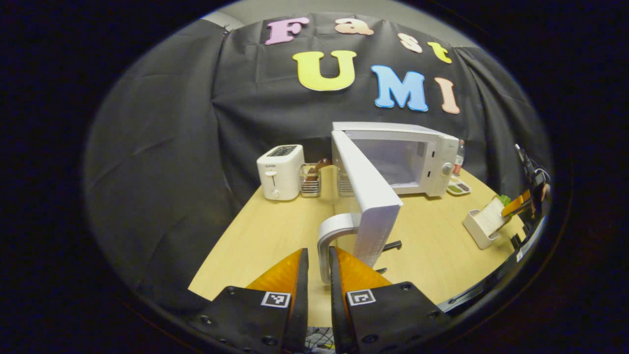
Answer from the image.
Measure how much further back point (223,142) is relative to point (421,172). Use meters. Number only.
0.291
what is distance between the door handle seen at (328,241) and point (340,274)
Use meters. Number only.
0.044
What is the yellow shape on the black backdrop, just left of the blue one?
A letter U
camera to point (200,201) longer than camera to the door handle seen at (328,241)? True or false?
True
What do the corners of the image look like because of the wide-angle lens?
The corners are black, outside the rounded fisheye view.
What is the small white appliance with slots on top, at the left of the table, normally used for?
It is normally used for toasting slices of bread.
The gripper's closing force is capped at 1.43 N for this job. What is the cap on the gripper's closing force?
The closing force is capped at 1.43 N.
